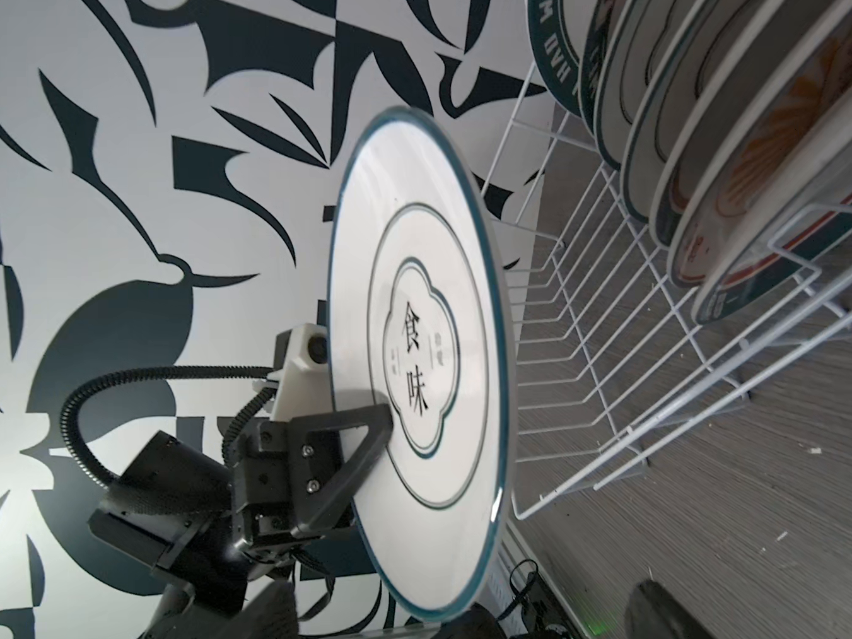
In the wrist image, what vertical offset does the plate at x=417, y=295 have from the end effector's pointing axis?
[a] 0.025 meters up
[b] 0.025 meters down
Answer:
[a]
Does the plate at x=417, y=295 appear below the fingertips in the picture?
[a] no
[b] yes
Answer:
[a]
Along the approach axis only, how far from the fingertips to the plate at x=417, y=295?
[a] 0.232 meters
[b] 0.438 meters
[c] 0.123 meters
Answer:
[c]
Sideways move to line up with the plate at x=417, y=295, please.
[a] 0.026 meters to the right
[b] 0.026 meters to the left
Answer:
[b]
